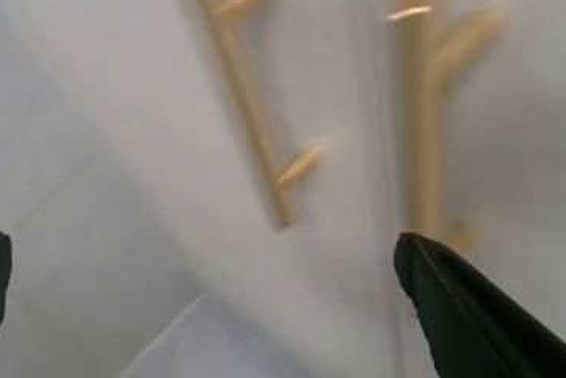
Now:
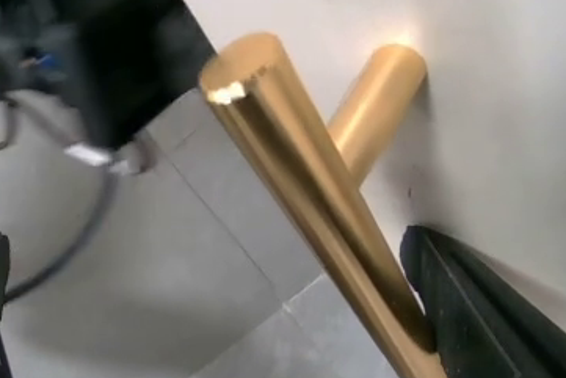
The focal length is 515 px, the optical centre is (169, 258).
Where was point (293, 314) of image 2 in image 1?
out of view
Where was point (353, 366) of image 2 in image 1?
out of view
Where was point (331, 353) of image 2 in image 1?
out of view
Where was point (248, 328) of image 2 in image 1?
out of view
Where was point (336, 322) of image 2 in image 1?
out of view
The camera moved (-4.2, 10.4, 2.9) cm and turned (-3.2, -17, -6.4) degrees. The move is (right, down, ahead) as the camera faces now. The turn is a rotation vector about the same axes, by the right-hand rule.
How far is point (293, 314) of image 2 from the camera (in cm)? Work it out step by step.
In image 1: out of view, so can't triangulate
Depth ≈ 91.1 cm
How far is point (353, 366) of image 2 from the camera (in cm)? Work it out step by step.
In image 1: out of view, so can't triangulate
Depth ≈ 79.8 cm
